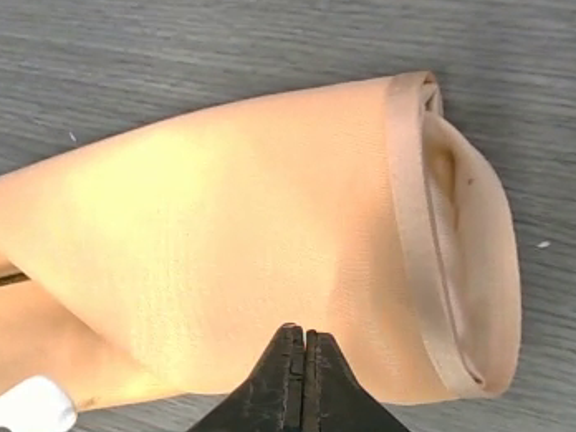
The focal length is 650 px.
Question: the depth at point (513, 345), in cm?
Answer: About 16.1 cm.

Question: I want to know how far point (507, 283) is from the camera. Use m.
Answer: Roughly 0.163 m from the viewpoint.

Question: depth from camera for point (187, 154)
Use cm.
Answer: The camera is 18.7 cm from point (187, 154).

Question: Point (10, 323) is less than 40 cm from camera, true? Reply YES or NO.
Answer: YES

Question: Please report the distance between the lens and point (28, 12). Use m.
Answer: Estimated at 0.226 m.

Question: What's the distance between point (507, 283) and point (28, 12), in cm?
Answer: Approximately 17.8 cm.

